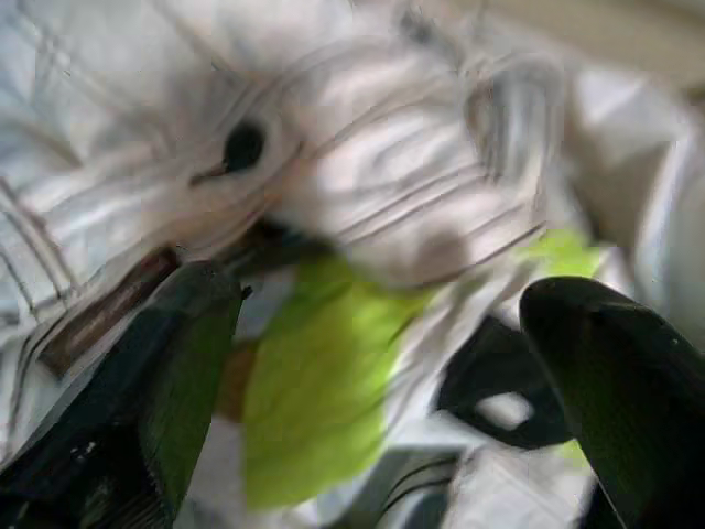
In the depth comparison of the spot at column 261, row 389 and the spot at column 143, row 487, the closer one is the spot at column 143, row 487.
Along the camera's viewing axis, the spot at column 357, row 336 is 0.144 m out.
The spot at column 383, row 298 has a depth from the camera of 0.147 m.
